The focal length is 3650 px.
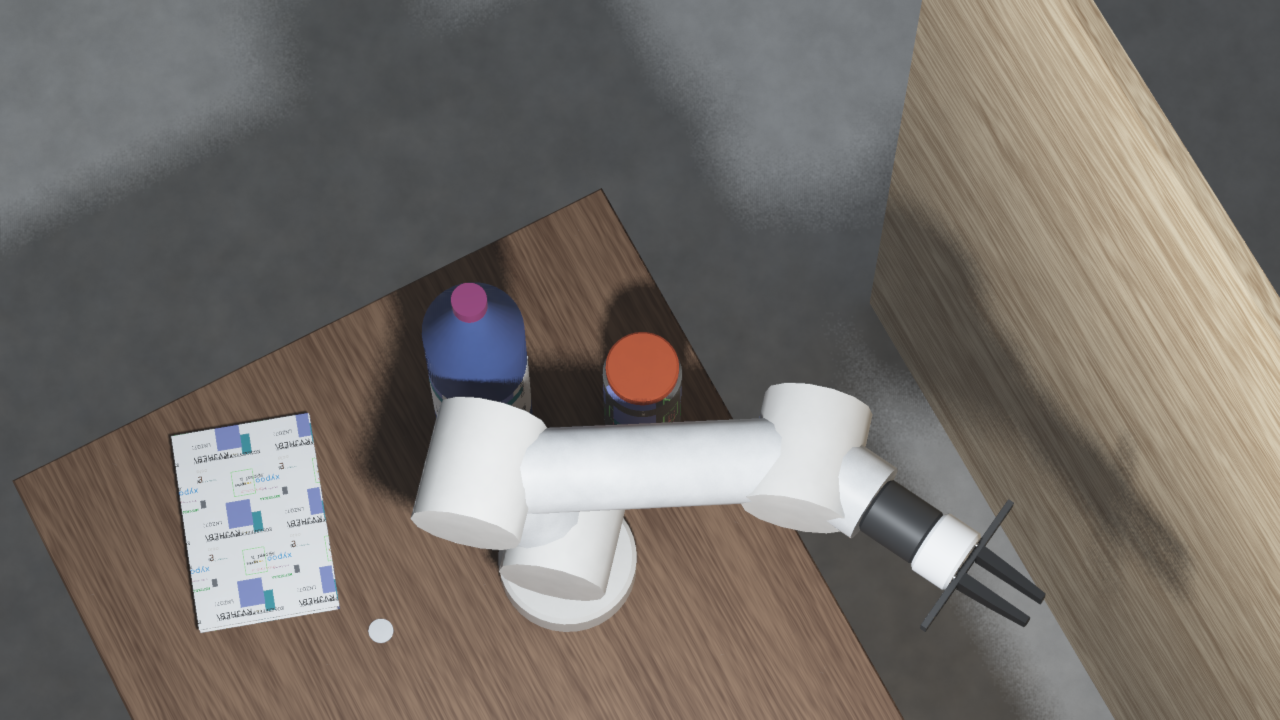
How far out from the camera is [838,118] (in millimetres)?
4304

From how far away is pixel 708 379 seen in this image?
3355 millimetres

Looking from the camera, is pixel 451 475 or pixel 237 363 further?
pixel 237 363

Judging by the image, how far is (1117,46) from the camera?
3018mm

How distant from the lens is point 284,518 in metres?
3.301

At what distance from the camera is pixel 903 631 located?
4104 millimetres

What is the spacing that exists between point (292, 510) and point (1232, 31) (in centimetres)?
154.5

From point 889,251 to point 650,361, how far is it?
0.872 meters

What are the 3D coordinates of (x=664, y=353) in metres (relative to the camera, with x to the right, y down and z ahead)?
(0.021, -0.006, 3.202)

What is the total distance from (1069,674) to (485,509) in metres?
1.245

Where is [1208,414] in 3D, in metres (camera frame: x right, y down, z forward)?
(0.499, 0.048, 3.205)

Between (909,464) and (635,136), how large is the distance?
0.511m

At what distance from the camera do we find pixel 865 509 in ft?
10.158

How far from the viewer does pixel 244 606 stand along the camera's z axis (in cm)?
327.5

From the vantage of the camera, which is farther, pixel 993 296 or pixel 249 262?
pixel 249 262

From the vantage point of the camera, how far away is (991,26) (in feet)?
10.706

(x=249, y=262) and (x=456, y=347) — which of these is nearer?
(x=456, y=347)
